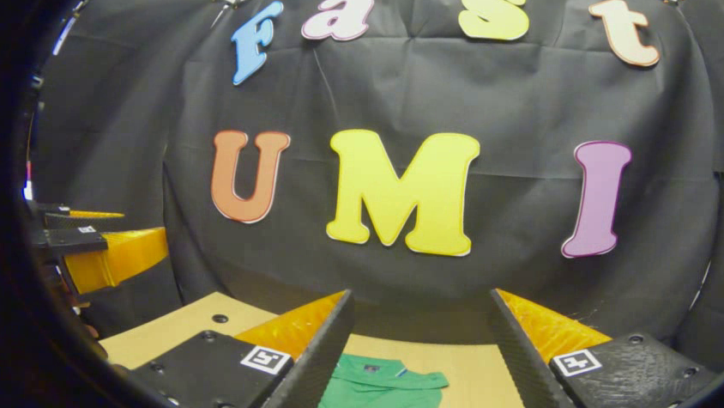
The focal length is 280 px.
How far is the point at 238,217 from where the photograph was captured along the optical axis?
0.77 metres

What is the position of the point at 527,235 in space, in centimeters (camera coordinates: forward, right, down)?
(50.2, 34.5, 8.6)

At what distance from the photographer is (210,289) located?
87.9cm

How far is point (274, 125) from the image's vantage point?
0.74m

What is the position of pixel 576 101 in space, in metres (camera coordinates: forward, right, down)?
(0.456, 0.497, -0.268)

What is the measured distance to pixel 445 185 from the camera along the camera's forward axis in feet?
1.86

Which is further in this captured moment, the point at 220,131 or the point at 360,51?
the point at 220,131

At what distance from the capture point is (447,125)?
0.57m

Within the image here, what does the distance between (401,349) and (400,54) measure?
917 millimetres

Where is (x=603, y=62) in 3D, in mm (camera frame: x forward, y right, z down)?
(408, 608, -412)

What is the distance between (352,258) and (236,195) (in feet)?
1.34

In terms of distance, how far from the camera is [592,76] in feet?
1.42

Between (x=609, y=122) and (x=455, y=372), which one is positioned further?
(x=455, y=372)

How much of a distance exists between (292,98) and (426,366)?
905 mm

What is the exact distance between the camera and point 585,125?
17.59 inches

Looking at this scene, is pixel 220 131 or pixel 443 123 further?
pixel 220 131

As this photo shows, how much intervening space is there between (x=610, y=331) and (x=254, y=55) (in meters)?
1.52

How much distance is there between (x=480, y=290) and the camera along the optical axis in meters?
0.57

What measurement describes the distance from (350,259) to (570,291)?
1.809 feet

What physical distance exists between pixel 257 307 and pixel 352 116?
0.74 metres

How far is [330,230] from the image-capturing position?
0.68 metres
